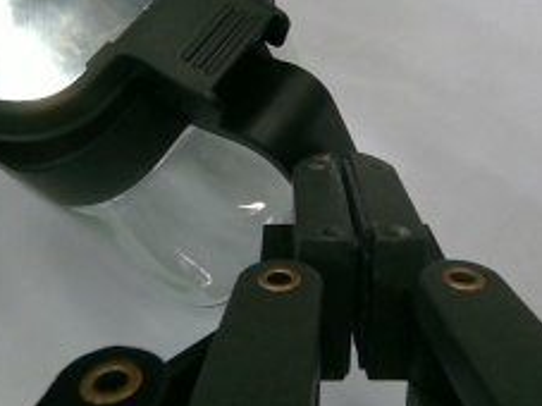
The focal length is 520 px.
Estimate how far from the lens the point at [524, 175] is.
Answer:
15 cm.
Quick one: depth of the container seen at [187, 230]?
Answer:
18 cm.
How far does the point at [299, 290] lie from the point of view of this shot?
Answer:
7 cm.
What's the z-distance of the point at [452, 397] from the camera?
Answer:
7 cm.
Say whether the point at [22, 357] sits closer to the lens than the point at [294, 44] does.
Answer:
Yes.
